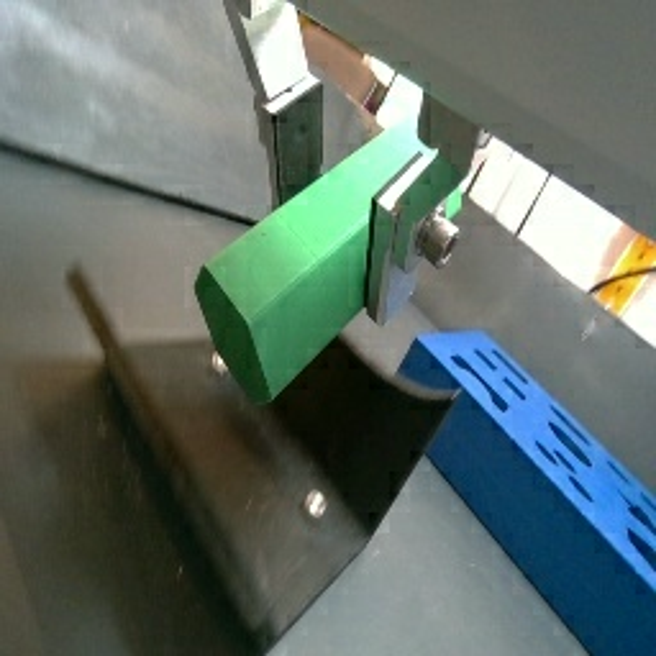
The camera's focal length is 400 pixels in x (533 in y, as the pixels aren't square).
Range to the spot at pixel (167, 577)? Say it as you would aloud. thirteen centimetres
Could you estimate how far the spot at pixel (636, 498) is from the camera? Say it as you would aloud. thirty-five centimetres
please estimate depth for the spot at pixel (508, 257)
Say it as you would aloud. fifty-seven centimetres
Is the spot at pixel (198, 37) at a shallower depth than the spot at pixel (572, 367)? yes
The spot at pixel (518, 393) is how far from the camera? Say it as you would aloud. thirty-eight centimetres
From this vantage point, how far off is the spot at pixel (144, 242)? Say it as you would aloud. twenty-eight centimetres
